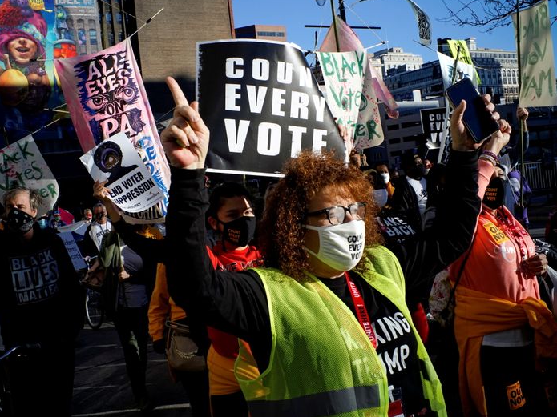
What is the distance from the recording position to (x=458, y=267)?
3728 millimetres

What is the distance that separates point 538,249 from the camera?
392 cm

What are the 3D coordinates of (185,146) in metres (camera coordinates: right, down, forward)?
(-0.29, -0.20, 1.83)

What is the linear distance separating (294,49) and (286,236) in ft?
7.16

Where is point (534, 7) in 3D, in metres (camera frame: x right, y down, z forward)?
(2.47, -1.94, 5.55)

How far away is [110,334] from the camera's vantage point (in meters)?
9.92

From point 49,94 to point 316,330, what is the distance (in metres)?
49.7

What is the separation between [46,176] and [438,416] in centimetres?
619

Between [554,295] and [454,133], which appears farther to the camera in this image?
[554,295]

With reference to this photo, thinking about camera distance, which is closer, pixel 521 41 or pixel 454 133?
pixel 454 133

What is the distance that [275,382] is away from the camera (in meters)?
1.99

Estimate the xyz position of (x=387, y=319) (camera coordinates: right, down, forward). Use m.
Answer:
(0.42, 0.43, 2.25)

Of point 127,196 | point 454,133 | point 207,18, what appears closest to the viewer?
point 454,133

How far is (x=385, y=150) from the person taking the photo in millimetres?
76367

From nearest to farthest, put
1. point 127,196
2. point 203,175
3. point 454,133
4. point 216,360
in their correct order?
point 203,175 < point 454,133 < point 216,360 < point 127,196

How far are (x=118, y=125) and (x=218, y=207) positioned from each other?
7.76ft

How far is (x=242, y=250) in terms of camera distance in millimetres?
3665

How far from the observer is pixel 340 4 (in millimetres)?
13419

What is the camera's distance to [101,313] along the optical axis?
33.7ft

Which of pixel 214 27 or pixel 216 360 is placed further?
pixel 214 27

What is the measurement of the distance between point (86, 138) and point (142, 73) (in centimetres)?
5712

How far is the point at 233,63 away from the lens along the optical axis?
12.7 feet

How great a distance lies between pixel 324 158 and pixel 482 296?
175 centimetres
